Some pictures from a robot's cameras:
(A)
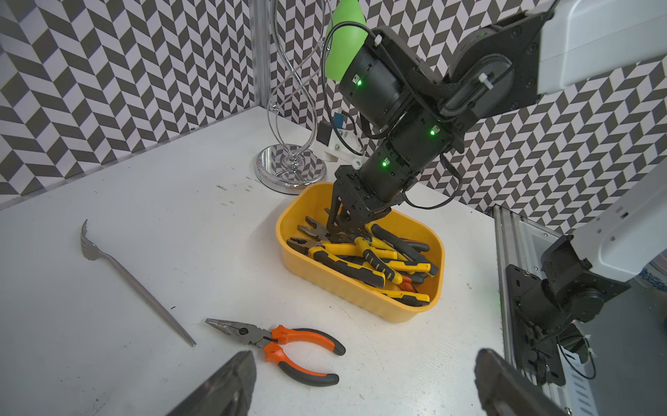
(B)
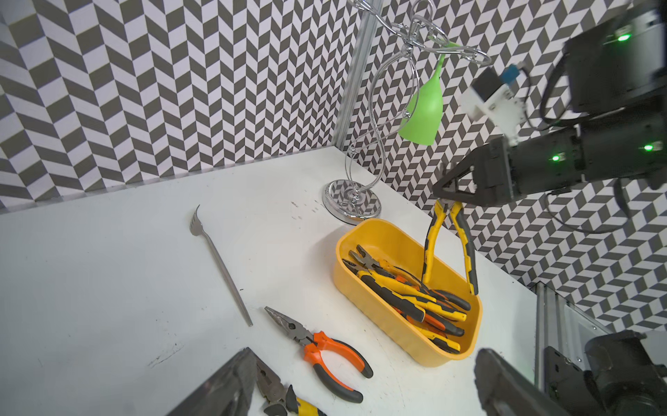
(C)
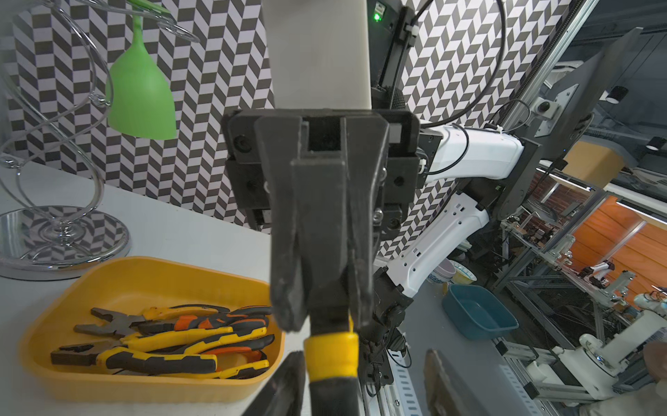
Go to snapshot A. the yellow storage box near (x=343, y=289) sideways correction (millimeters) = left by 14
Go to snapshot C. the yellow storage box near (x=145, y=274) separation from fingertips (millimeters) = 409
